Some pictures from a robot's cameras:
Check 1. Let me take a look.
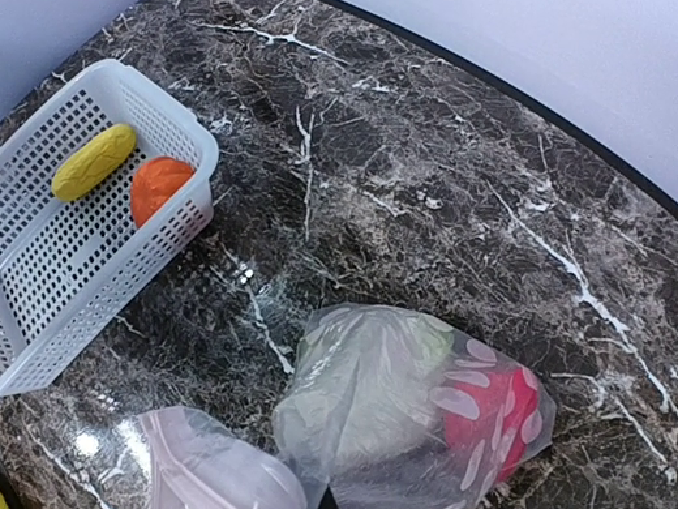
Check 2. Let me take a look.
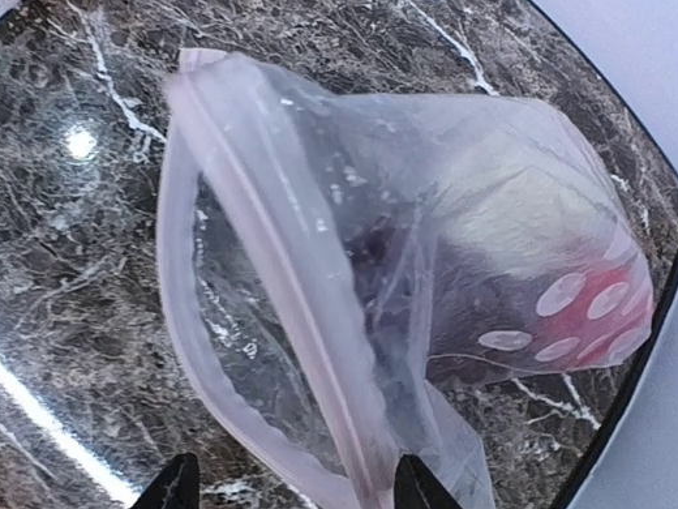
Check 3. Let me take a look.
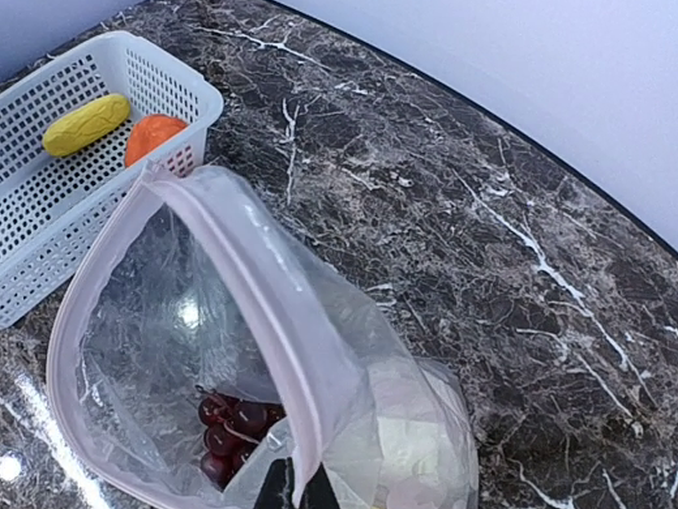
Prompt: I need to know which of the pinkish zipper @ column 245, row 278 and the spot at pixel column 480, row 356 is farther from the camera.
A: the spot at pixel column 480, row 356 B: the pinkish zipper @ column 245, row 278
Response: A

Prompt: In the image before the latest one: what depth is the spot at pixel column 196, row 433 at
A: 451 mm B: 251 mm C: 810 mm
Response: B

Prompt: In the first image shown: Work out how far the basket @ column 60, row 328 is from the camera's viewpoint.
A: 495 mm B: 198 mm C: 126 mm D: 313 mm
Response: D

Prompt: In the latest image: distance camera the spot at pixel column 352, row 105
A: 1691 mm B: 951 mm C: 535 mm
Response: C

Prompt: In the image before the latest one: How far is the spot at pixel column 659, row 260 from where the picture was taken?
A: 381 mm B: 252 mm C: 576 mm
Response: A

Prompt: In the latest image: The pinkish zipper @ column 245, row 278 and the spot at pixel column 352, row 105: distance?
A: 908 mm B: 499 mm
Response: B

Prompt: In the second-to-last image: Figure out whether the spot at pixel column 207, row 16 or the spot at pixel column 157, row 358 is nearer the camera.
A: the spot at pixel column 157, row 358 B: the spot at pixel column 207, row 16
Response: A

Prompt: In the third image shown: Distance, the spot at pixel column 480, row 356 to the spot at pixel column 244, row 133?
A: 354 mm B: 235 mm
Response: A

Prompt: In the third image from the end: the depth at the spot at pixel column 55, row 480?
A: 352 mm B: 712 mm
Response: A

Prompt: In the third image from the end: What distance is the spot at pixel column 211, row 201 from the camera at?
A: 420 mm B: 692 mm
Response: A

